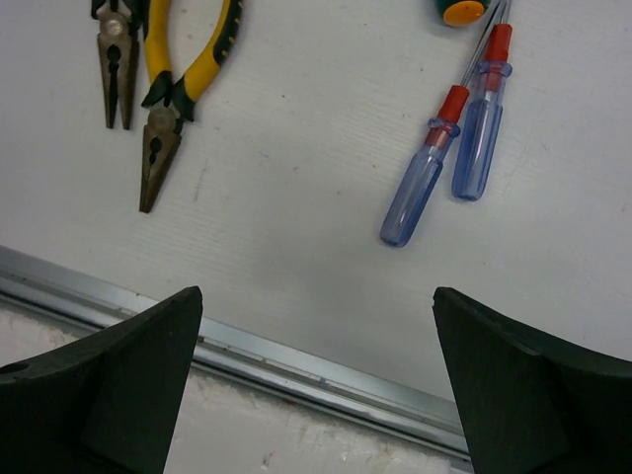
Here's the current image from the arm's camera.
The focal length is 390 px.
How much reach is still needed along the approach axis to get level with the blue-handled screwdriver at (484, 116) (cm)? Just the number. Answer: 12.2
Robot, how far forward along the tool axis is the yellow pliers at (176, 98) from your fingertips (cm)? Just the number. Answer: 14.1
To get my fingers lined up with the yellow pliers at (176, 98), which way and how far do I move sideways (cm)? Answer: 8.5 left
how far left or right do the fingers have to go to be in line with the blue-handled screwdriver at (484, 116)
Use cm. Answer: 9.9 right
